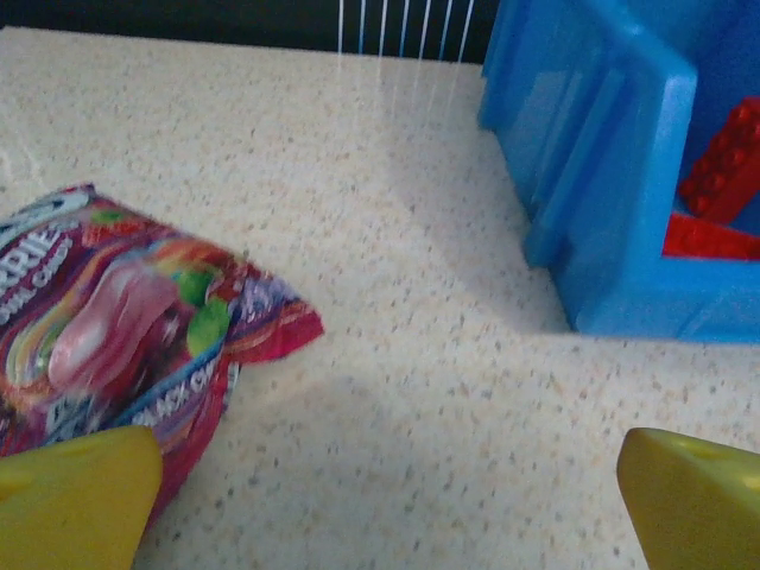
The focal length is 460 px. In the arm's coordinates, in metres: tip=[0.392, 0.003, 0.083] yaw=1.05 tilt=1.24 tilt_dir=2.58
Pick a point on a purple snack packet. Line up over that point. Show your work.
Purple snack packet: at (108, 322)
Going straight down, the gripper lands at: (359, 550)
Error right in the picture ≈ -0.087 m
Error up in the picture ≈ 0.053 m
Picture right, in the arm's axes = (cos(yaw), sin(yaw)) = (cos(1.05), sin(1.05)) = (0.498, 0.867)
Picture up, in the arm's axes = (-sin(yaw), cos(yaw)) = (-0.867, 0.498)
Move = error right × picture right + error up × picture up = -0.087 × (0.498, 0.867) + 0.053 × (-0.867, 0.498) = (-0.089, -0.049) m
Target = tip + move = (0.392, 0.003) + (-0.089, -0.049) = (0.303, -0.046) m
Distance to move = √((-0.089)² + (-0.049)²) = 0.102 m
Lined up to begin with (within 0.02 m)? 0.102 ≥ 0.02, so no
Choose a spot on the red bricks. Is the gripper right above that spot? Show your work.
Red bricks: at (724, 166)
Going straight down, the gripper lands at: (359, 550)
Error right in the picture ≈ 0.189 m
Error up in the picture ≈ 0.182 m
Picture right, in the arm's axes = (cos(yaw), sin(yaw)) = (cos(1.05), sin(1.05)) = (0.498, 0.867)
Picture up, in the arm's axes = (-sin(yaw), cos(yaw)) = (-0.867, 0.498)
Move = error right × picture right + error up × picture up = 0.189 × (0.498, 0.867) + 0.182 × (-0.867, 0.498) = (-0.064, 0.254) m
Target = tip + move = (0.392, 0.003) + (-0.064, 0.254) = (0.328, 0.257) m
Distance to move = √((-0.064)² + 0.254²) = 0.262 m
Lined up (within 0.02 m)? 0.262 ≥ 0.02, so no
